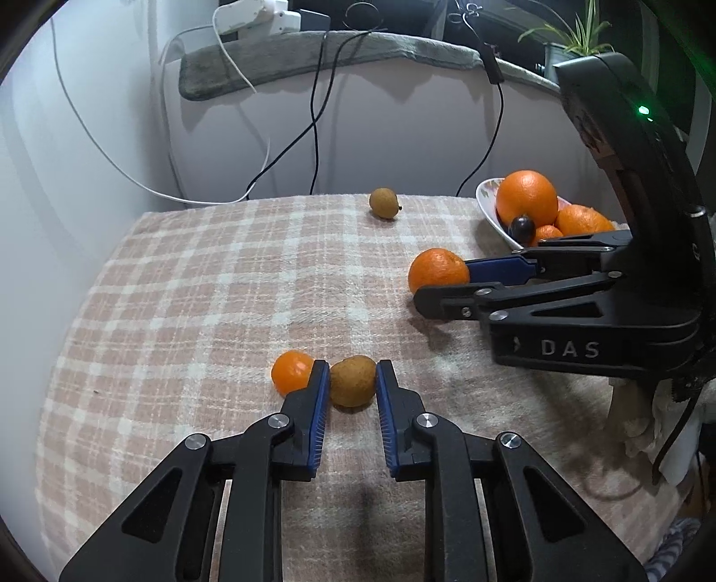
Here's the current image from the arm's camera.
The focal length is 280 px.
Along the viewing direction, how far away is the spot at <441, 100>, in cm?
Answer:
About 32.0 cm.
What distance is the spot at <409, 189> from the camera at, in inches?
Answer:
Roughly 17.2 in.
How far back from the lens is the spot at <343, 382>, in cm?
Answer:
About 12.0 cm from the camera.
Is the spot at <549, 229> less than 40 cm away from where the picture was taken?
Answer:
Yes.
